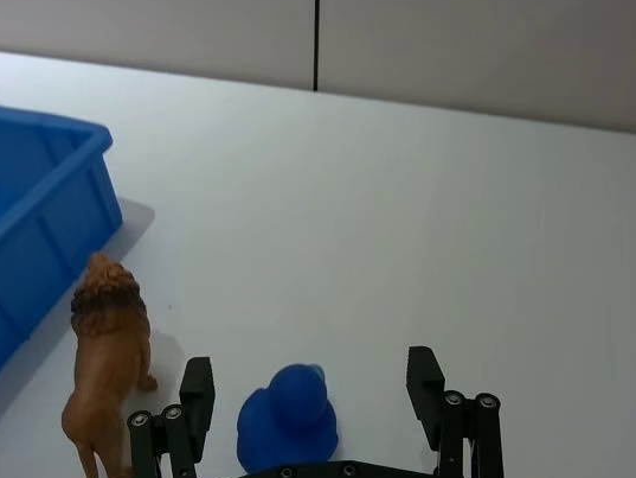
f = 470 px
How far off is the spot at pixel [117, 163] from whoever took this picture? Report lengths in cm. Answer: Roughly 38.7 cm from the viewpoint.
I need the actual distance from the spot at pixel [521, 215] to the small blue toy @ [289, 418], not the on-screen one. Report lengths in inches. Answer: Straight line: 9.6 in.
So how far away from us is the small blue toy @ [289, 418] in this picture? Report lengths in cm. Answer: The depth is 19.0 cm.
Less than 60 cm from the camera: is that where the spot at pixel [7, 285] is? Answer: yes
